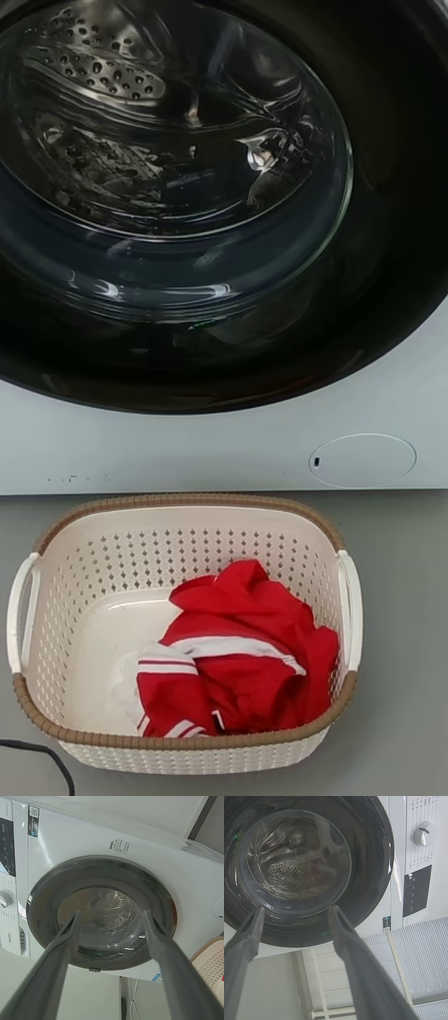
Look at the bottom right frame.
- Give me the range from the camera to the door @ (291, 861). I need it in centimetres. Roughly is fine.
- Its depth is about 45 centimetres.
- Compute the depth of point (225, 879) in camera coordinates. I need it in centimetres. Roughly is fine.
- About 37 centimetres from the camera.
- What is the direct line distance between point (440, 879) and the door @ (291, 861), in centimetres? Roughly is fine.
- Estimated: 44 centimetres.
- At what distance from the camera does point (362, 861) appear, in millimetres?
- 417 millimetres from the camera.
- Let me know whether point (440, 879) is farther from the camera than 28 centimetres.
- Yes.
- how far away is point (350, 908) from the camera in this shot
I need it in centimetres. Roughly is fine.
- Point (350, 908) sits about 48 centimetres away.
